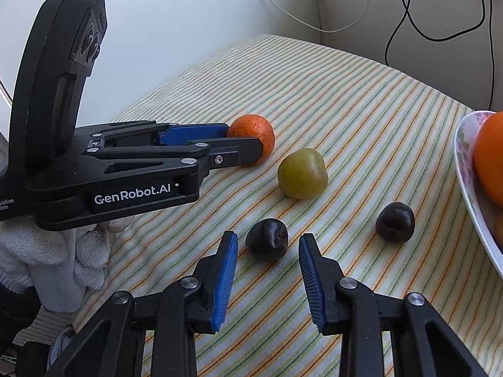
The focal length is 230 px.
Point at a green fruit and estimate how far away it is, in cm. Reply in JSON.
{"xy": [302, 176], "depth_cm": 14.2}
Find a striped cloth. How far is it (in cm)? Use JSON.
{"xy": [381, 130], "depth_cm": 18.2}
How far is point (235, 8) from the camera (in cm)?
32.7
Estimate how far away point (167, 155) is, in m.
0.110
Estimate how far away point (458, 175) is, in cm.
10.6
